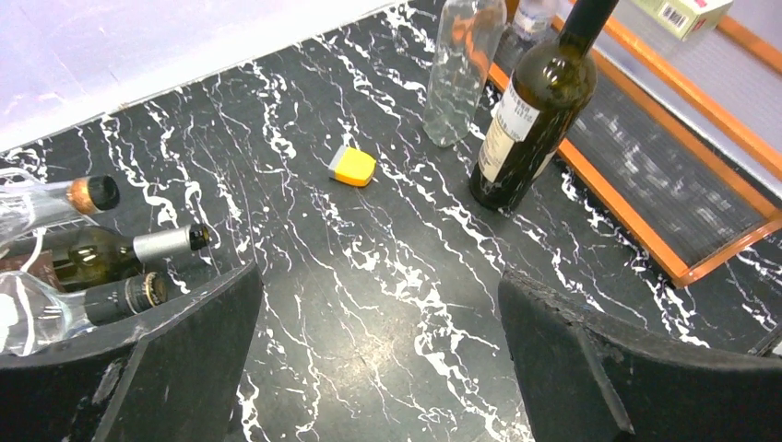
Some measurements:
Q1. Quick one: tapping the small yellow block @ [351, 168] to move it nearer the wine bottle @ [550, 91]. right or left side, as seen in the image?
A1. left

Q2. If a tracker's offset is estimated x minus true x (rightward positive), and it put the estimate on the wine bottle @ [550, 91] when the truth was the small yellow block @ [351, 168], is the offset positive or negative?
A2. positive

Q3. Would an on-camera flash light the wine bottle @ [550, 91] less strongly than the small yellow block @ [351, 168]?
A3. no

